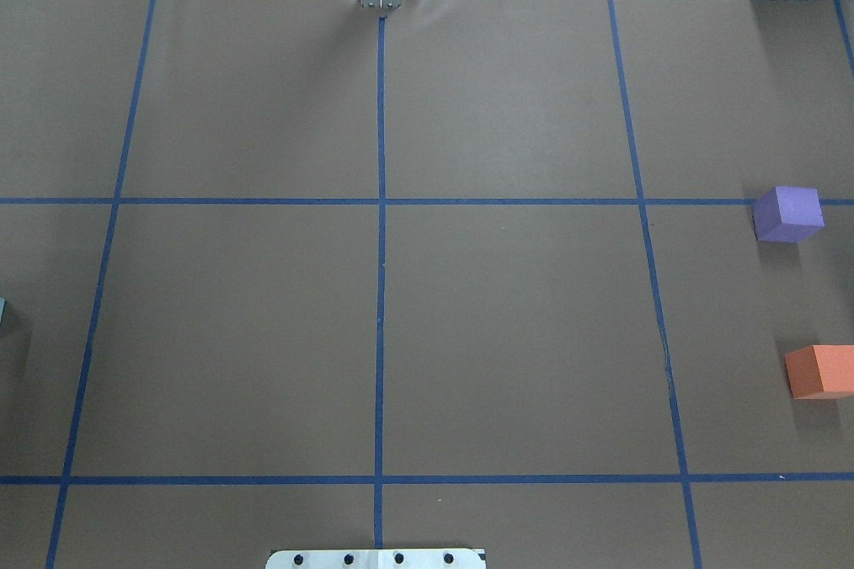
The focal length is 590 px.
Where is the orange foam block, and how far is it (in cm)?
(813, 372), 76.4 cm
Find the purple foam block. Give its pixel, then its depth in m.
(780, 215), 0.839 m
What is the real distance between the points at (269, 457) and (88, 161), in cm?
54.4
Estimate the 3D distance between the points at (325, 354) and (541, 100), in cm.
54.6
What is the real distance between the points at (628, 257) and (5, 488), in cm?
89.7
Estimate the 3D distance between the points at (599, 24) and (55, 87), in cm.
92.6
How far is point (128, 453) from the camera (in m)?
0.763
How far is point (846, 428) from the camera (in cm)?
79.1
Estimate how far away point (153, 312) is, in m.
0.832
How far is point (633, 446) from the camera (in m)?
0.778
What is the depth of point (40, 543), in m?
0.726
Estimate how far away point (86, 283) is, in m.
0.851
